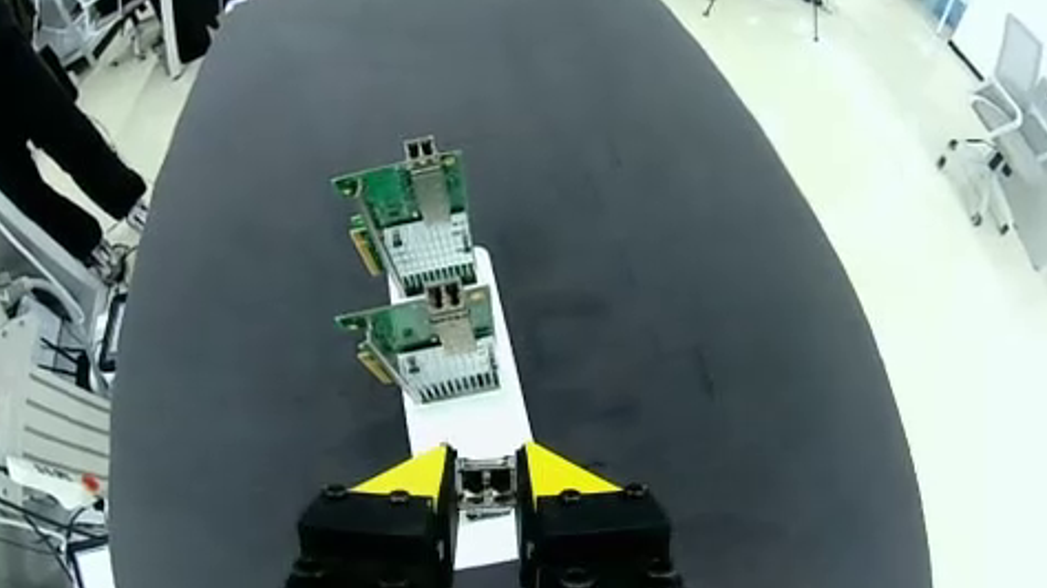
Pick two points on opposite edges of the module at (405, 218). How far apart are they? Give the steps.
Physical size ≈ 6.5 cm
Edge pixels: (352, 229), (467, 206)
Apparent size = √((467 − 352)² + (229 − 206)²) = 117 px
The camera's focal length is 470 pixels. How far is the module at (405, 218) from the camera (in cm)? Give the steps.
Distance = focal length × physical size / apparent size = 470 × 6.5 / 117 = 26.1 cm
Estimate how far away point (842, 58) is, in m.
1.756
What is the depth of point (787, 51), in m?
1.743
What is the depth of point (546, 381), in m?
0.314
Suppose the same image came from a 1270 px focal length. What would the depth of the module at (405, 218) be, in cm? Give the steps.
Distance = focal length × physical size / apparent size = 1270 × 6.5 / 117 = 70.6 cm
